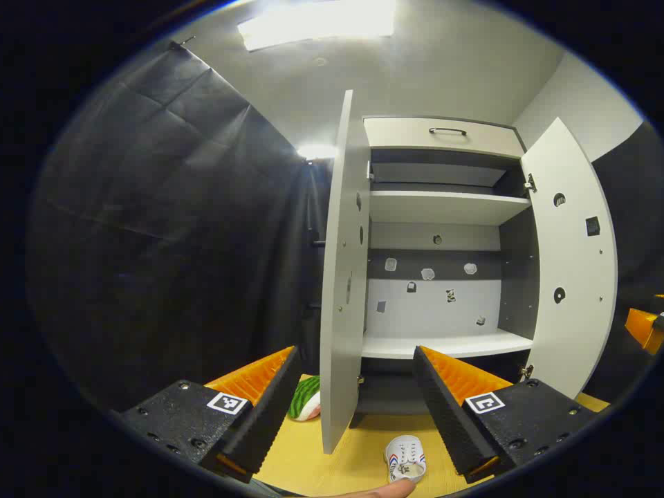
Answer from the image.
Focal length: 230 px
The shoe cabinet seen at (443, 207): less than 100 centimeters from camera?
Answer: Yes
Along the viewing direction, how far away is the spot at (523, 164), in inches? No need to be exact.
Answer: In this image, the depth of the spot at (523, 164) is roughly 16 inches.
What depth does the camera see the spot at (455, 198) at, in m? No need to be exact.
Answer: From where the picture was taken, the spot at (455, 198) is about 0.49 meters away.
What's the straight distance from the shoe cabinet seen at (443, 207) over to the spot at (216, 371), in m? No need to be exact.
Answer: The 3D distance between the shoe cabinet seen at (443, 207) and the spot at (216, 371) comes to 0.93 meters.
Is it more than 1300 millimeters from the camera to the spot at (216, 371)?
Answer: No
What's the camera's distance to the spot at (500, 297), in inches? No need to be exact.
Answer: The depth of the spot at (500, 297) is 23 inches.
